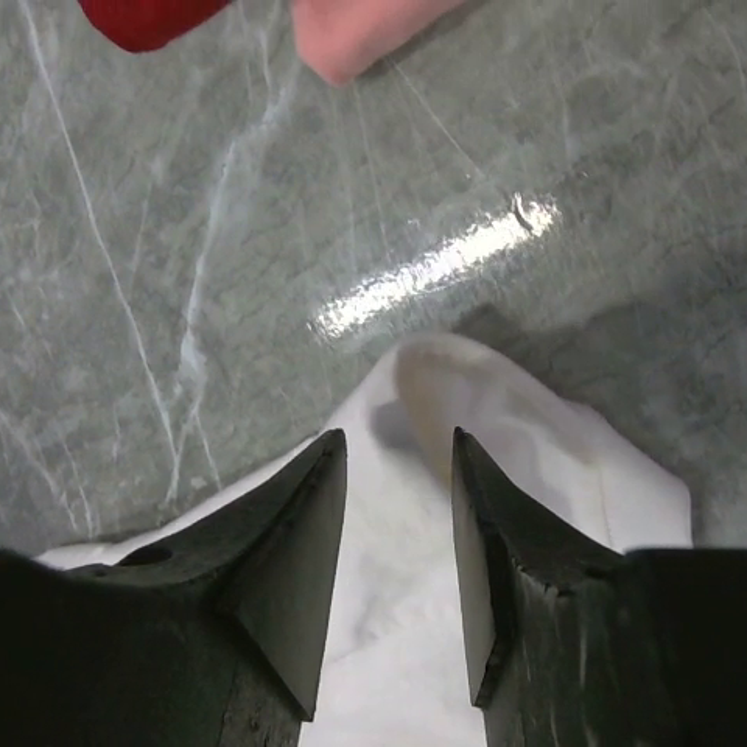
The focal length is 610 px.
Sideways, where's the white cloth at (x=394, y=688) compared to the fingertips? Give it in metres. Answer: left 0.003 m
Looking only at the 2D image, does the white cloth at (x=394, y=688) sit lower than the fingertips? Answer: yes
